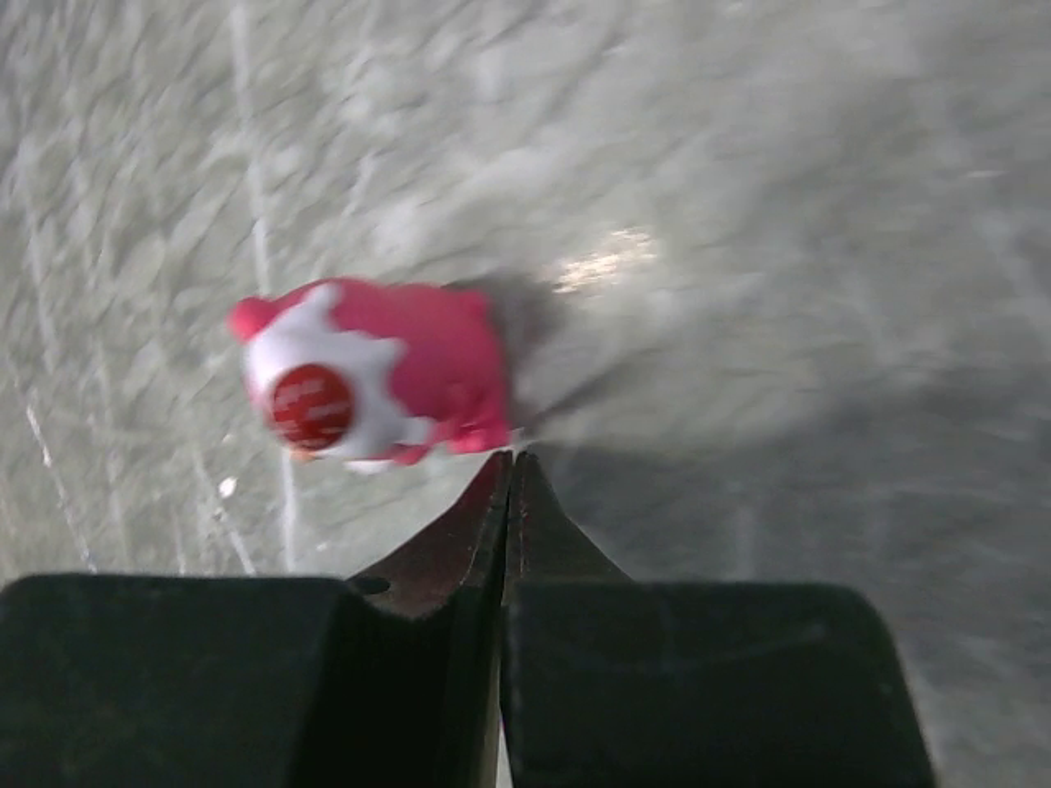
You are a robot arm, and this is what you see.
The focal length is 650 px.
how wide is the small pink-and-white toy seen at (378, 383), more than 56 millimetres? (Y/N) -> N.
